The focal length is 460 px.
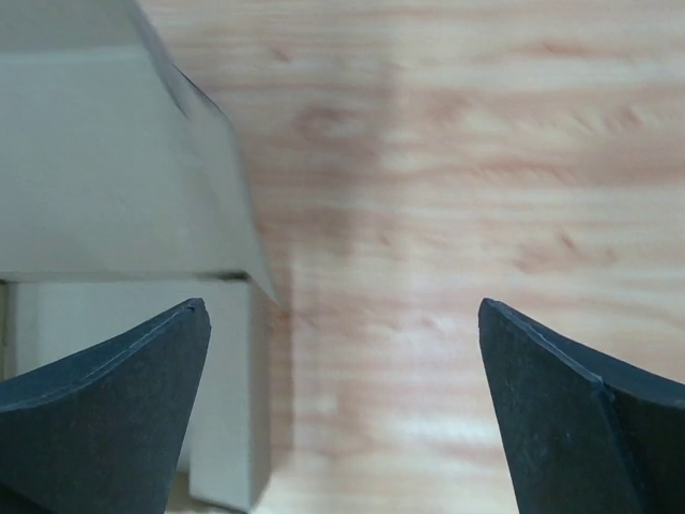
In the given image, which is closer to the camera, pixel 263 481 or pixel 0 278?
pixel 263 481

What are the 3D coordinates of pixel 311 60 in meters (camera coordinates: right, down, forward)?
(-0.028, -0.182, 0.423)

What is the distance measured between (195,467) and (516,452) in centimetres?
32.6

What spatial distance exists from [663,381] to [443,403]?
1.134ft

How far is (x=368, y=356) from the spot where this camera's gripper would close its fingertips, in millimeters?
276

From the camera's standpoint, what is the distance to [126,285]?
432 mm

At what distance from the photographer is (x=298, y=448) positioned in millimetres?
416

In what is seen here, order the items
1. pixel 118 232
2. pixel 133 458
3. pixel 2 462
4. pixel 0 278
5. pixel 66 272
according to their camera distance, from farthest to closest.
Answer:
pixel 0 278 > pixel 66 272 > pixel 118 232 > pixel 133 458 > pixel 2 462

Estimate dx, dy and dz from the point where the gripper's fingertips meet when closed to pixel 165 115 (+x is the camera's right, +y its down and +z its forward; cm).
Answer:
(-9.2, -9.6, 10.4)

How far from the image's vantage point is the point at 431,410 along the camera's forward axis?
1.342 feet

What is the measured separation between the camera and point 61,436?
74mm

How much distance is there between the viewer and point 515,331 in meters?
0.12

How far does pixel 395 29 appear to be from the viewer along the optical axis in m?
0.42

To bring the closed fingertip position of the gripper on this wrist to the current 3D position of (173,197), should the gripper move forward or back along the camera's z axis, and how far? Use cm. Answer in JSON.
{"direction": "forward", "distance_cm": 15.5}

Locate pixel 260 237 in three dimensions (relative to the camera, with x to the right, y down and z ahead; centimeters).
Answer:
(-7.5, -1.8, 42.3)

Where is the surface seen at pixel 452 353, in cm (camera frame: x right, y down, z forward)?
(9.8, 8.6, 40.9)

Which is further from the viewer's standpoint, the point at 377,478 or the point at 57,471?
the point at 377,478

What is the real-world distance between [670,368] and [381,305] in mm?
256

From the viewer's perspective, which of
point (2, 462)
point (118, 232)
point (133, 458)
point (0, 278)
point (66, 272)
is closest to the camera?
point (2, 462)

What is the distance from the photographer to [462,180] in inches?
16.20

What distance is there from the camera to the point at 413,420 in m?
0.41

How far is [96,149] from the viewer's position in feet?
0.90

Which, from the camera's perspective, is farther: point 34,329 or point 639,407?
point 34,329

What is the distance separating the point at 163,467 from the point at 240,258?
249 millimetres

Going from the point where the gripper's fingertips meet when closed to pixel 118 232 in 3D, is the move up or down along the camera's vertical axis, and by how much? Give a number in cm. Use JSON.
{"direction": "up", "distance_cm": 3.5}

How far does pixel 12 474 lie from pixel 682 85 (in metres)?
0.52

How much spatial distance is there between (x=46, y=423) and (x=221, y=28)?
439 mm
